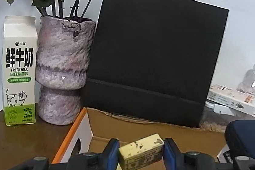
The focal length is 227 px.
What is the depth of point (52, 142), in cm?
43.2
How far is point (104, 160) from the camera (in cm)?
10.7
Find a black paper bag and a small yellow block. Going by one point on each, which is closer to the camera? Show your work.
Black paper bag: pixel (155, 65), depth ≈ 45.3 cm
Small yellow block: pixel (142, 153), depth ≈ 13.8 cm
Compare the depths: 13.8 < 45.3
Closer: small yellow block
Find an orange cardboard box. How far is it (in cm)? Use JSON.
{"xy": [70, 144], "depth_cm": 34.0}
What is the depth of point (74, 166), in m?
0.090
